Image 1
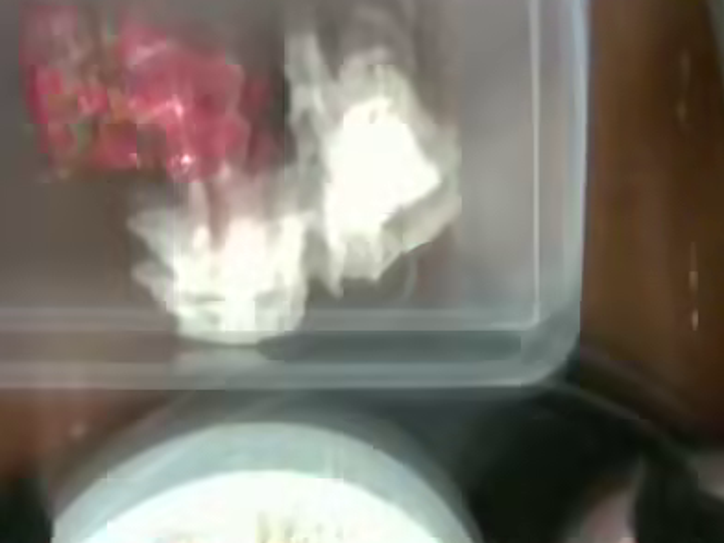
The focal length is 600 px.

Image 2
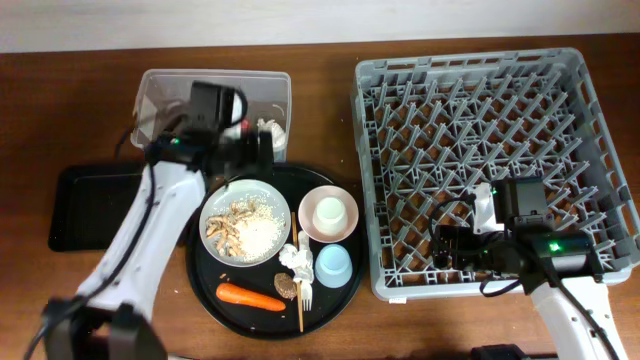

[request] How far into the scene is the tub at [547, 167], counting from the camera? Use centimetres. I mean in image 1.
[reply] 27.6
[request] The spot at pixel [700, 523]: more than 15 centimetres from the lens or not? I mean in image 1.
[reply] Nope.
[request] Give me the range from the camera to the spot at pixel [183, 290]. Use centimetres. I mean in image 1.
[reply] 24.2
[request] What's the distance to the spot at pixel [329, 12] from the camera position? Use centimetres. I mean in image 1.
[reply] 26.4
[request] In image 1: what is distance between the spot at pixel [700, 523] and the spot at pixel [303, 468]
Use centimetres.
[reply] 18.3
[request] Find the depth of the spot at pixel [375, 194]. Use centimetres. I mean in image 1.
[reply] 25.9
